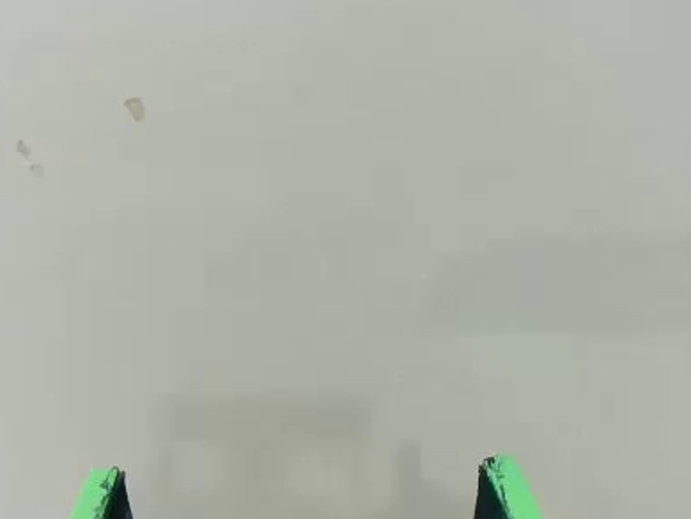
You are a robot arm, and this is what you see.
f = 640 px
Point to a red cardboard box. Not in this picture
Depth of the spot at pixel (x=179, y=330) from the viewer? 260 millimeters
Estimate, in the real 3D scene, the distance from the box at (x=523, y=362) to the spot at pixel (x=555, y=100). Not in the image
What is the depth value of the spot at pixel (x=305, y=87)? 278 millimeters
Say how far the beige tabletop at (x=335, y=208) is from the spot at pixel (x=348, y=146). 28 millimeters
